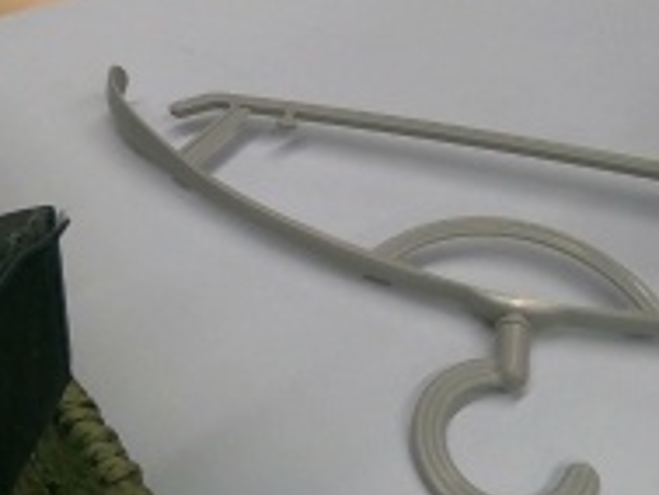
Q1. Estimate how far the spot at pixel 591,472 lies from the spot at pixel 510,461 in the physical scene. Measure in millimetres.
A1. 27 mm

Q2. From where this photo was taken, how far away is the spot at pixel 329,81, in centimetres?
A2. 42.1 cm

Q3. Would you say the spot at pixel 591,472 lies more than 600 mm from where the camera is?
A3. no

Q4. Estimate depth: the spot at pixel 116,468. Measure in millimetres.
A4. 126 mm

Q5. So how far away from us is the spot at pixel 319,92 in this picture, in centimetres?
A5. 41.3 cm

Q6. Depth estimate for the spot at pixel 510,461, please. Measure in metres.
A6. 0.267 m

